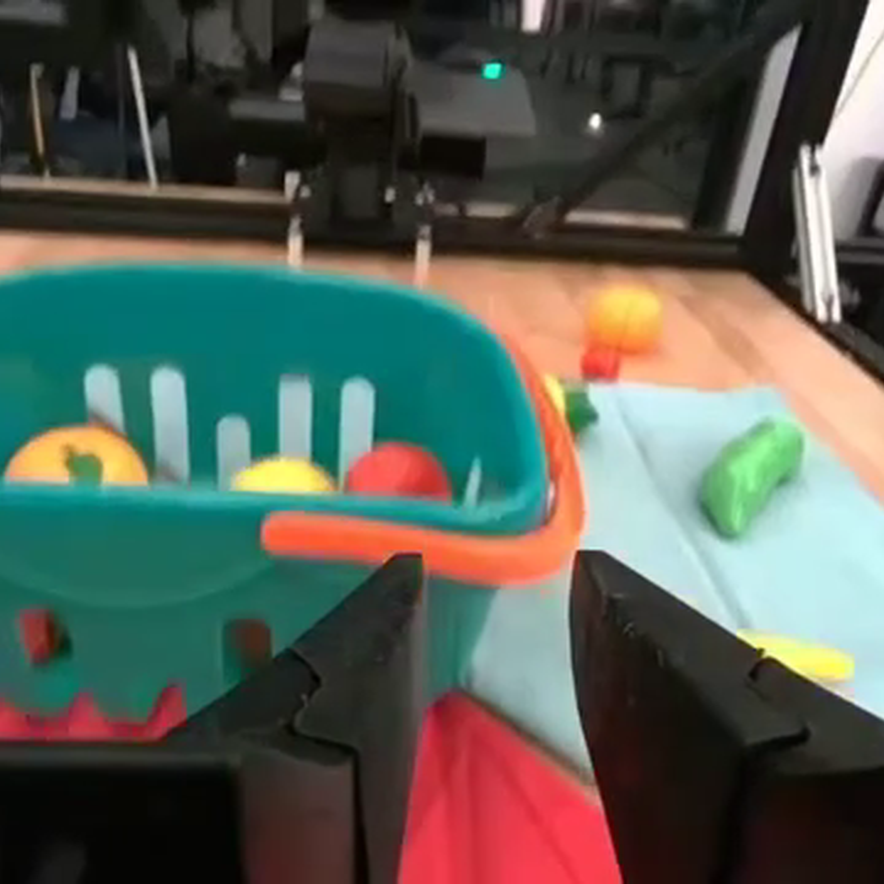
Input: In the camera image, with column numbers increasing rightward, does the yellow toy lemon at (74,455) have a larger or smaller column number than the gripper?
Output: smaller
Input: In which direction, left or right, would the blue cloth at (828,578) travel across the frame if it were taken away from the middle?
Output: right
Input: Sorting the image centre and the yellow toy lemon by x ascending, which comes first, the object or the centre?
Output: the object
